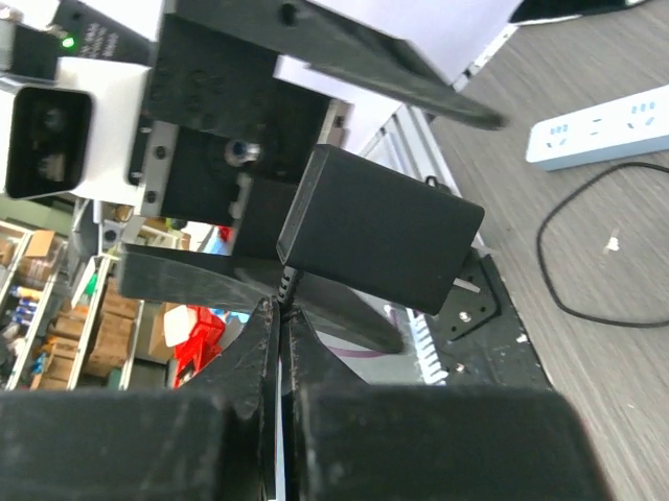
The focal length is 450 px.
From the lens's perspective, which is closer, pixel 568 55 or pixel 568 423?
pixel 568 423

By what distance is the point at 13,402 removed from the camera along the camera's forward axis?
0.100 ft

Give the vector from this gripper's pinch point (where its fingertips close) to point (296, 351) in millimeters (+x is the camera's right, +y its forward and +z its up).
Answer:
(9, -51, -2)

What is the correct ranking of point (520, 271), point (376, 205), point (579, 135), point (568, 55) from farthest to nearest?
point (568, 55) > point (520, 271) > point (579, 135) > point (376, 205)

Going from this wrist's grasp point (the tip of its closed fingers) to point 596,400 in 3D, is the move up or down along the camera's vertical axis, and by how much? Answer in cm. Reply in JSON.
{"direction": "down", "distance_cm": 9.6}

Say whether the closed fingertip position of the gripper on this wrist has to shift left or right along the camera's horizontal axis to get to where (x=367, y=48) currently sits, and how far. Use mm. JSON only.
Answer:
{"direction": "right", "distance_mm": 28}

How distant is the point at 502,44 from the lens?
59.5cm

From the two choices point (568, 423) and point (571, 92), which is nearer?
point (568, 423)

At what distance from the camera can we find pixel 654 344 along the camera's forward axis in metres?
0.348

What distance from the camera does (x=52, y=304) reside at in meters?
3.467

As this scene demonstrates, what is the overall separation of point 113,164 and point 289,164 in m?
0.078

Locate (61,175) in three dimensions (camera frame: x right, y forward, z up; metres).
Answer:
(-0.107, 0.167, 0.029)

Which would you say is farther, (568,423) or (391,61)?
(391,61)

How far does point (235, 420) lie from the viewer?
0.041 m

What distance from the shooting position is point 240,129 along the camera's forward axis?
188 millimetres

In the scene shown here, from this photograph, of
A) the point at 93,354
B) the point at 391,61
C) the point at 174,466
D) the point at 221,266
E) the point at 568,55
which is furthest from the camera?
the point at 93,354

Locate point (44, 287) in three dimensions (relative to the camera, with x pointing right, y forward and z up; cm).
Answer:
(-241.0, 352.1, -30.8)

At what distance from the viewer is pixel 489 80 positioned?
23.25 inches

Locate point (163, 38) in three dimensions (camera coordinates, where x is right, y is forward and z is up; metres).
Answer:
(-0.063, 0.161, 0.079)

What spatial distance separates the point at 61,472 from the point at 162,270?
6.40 inches

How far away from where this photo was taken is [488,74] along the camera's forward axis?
1.960 ft

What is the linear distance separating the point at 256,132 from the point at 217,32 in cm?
4.1

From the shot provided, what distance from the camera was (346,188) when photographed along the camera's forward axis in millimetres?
119

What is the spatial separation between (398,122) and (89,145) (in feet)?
2.000

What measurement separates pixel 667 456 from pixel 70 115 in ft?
1.329

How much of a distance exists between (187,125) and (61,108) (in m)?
0.046

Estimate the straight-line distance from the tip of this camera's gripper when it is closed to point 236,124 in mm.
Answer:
85
